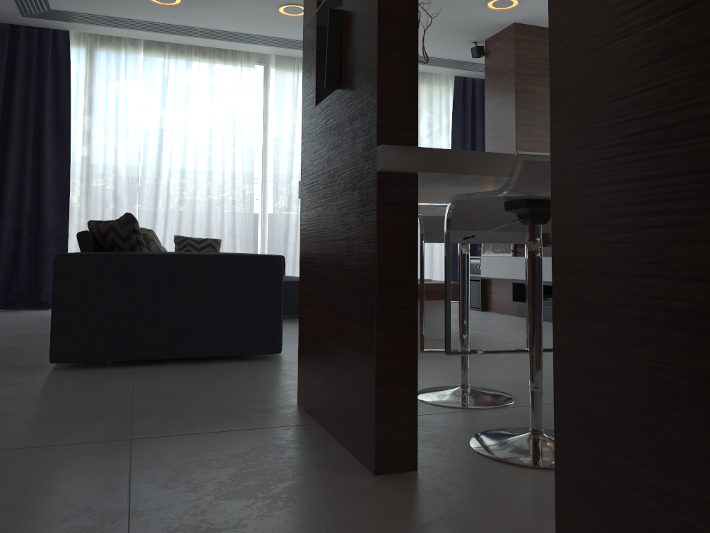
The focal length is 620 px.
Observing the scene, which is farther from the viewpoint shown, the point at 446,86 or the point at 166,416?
the point at 446,86

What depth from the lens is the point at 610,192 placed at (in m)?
0.74

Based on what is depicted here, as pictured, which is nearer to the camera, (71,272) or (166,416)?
(166,416)

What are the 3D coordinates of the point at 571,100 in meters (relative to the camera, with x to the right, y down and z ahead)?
(0.28, -0.22, 0.80)

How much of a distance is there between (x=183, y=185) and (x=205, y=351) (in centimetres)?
350

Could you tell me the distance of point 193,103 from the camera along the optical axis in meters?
6.12

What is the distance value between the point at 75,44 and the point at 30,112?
2.60ft

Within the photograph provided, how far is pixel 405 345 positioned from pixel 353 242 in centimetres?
30

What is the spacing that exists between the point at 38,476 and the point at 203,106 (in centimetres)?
522

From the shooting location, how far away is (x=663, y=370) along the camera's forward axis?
67 cm

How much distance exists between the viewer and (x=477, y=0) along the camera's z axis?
483cm

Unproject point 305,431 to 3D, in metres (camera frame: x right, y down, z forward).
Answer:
(-0.14, 0.47, 1.83)

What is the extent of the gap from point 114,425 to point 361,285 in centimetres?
89

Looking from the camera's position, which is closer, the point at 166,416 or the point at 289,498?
the point at 289,498

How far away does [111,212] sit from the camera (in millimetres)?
5882

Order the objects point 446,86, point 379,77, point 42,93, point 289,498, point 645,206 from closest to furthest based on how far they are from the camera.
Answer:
1. point 645,206
2. point 289,498
3. point 379,77
4. point 42,93
5. point 446,86

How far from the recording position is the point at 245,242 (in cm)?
630

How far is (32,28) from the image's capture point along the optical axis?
5.53 m

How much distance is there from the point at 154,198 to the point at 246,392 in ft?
13.5

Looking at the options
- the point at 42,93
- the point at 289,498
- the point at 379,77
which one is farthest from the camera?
the point at 42,93

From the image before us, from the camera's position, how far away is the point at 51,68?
18.5 feet

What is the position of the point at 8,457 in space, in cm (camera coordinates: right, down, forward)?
(-85, 46, 158)

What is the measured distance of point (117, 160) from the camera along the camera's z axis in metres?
5.84
